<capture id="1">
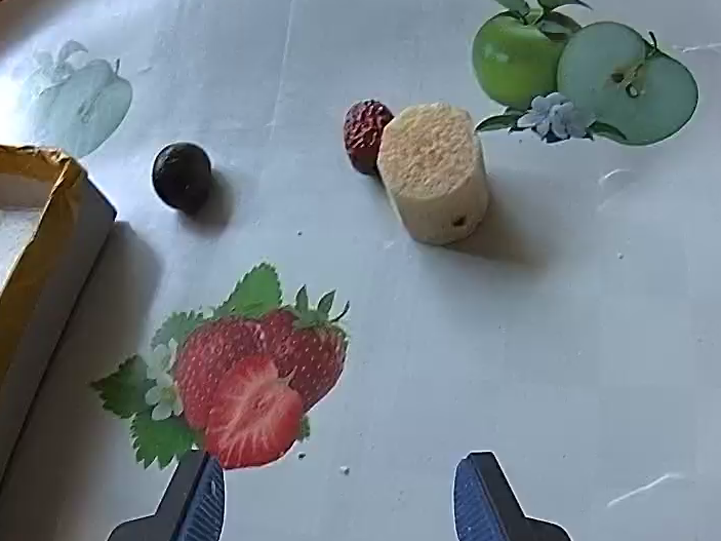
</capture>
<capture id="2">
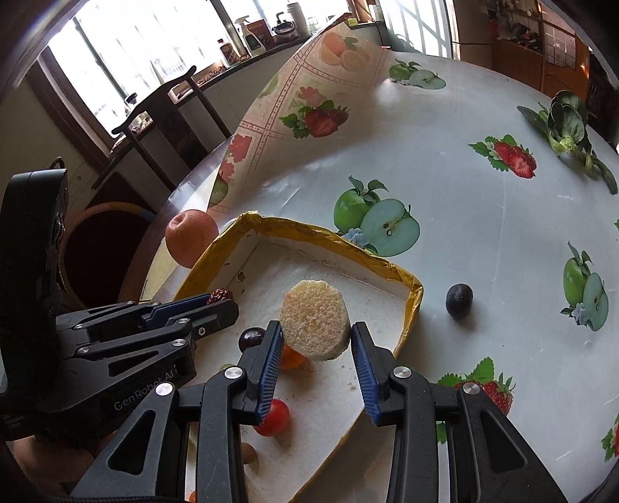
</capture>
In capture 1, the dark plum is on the left.
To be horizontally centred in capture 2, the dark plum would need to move left.
